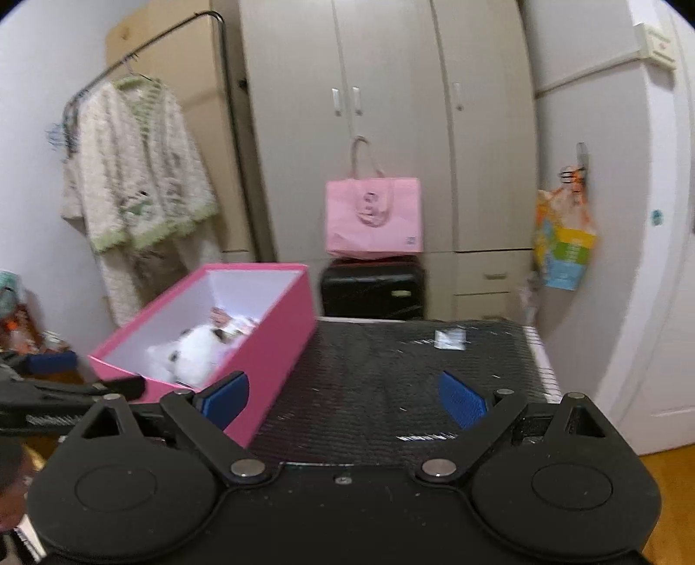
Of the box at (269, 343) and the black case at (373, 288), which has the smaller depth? box
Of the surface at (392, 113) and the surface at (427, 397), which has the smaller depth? surface at (427, 397)
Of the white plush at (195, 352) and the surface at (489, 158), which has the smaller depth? white plush at (195, 352)
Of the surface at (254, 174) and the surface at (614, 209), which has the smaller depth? surface at (614, 209)
